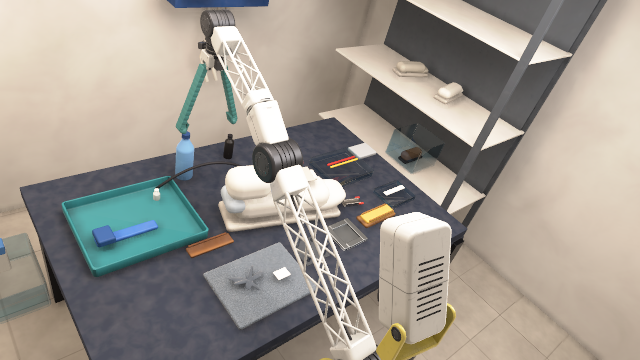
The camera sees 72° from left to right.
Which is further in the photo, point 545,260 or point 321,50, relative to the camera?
point 321,50

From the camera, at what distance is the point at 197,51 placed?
260.8cm

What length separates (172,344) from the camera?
136.0 centimetres

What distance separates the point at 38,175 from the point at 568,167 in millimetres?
2973

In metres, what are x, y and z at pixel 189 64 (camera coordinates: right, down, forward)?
(-0.779, -0.689, 2.628)

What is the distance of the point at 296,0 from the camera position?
2.83 m

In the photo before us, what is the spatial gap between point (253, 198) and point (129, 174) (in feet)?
1.94

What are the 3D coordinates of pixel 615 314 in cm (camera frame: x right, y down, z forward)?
(166.9, 76.0, 248.9)

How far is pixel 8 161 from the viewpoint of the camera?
2309 mm

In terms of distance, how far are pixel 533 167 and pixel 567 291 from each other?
78.3 cm

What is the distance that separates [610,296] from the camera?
248.5 centimetres

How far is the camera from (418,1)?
2248mm

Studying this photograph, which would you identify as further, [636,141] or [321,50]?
[321,50]

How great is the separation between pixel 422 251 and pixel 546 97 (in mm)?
1942

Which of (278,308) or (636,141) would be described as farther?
(636,141)

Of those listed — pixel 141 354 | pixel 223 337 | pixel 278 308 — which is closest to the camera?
pixel 141 354

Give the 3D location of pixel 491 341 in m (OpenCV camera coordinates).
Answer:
(0.994, 0.936, 2.553)

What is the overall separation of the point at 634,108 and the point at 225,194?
6.611 feet

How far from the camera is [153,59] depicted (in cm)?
246.6

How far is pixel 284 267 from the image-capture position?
1.65m

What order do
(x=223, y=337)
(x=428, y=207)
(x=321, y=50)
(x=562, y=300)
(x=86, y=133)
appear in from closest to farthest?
(x=223, y=337)
(x=428, y=207)
(x=86, y=133)
(x=562, y=300)
(x=321, y=50)

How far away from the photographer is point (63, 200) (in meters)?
1.70

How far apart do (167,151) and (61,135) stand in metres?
0.66
